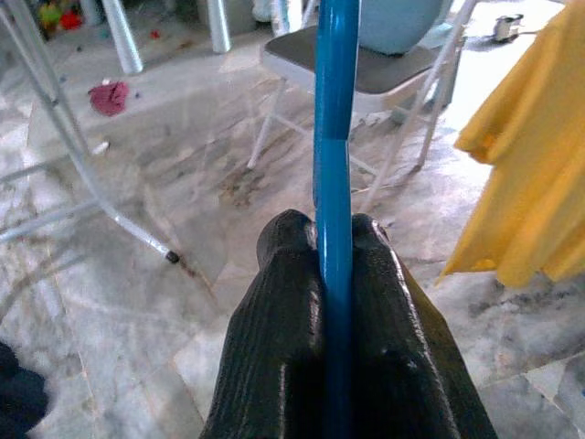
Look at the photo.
distance camera pixel (x=571, y=339)
Measure in cm. Number only.
83.3
Compare the depth of pixel (x=134, y=194) and pixel (x=449, y=303). Which is farther?
pixel (x=134, y=194)
Relative to the camera, is pixel (x=26, y=196) farther off than pixel (x=177, y=280)?
Yes.
Distance of pixel (x=127, y=251) from the lens? Measure in cm. Number only.
97.3
Estimate depth: pixel (x=494, y=126). Measure in cm. Number only.
52.2
Estimate the real-world distance between pixel (x=494, y=126) and pixel (x=177, y=280). Measure in cm. Number only.
75.2
